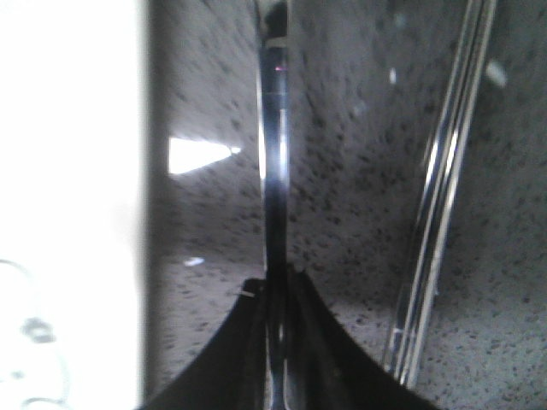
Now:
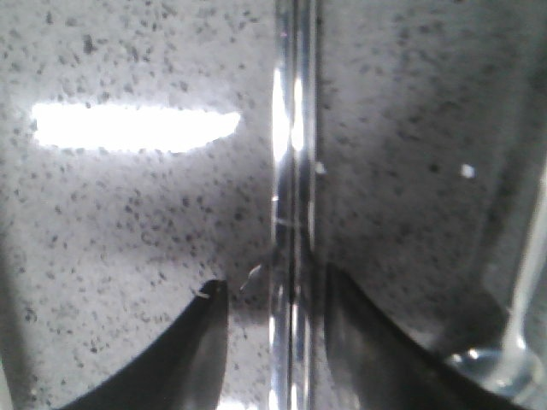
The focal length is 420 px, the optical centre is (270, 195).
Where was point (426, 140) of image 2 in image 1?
[523, 278]
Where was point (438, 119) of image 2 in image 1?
[534, 263]
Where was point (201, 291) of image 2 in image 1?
on the gripper
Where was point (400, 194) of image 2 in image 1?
[496, 317]
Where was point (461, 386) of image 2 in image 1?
on the gripper
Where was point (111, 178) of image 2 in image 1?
hidden
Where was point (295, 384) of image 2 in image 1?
out of view
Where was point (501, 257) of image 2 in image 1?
out of view
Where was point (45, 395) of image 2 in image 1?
out of view
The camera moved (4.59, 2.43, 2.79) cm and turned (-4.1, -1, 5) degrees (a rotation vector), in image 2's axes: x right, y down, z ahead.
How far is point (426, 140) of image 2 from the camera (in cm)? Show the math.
Same point in image 1: (523, 278)
Lens distortion: small
Without the rotation = (523, 278) rotated by (4.1, 1, -5) degrees = (536, 225)
Shift in x = 536 - 426 = 110 px
Pixels from centre = 536 - 270 = 266 px
Depth = (focal length · move right - pixels from centre · move ahead) / shift = (420 · 4.59 - 266 · 2.79) / 110 = (1927.8 - 742.14) / 110 = 1185.66 / 110 = 10.8 cm
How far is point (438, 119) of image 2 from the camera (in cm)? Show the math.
Same point in image 1: (534, 263)
Lens distortion: small
Without the rotation = (534, 263) rotated by (4.1, 1, -5) degrees = (546, 209)
Shift in x = 546 - 438 = 108 px
Pixels from centre = 546 - 270 = 276 px
Depth = (focal length · move right - pixels from centre · move ahead) / shift = (420 · 4.59 - 276 · 2.79) / 108 = (1927.8 - 770.04) / 108 = 1157.76 / 108 = 10.7 cm
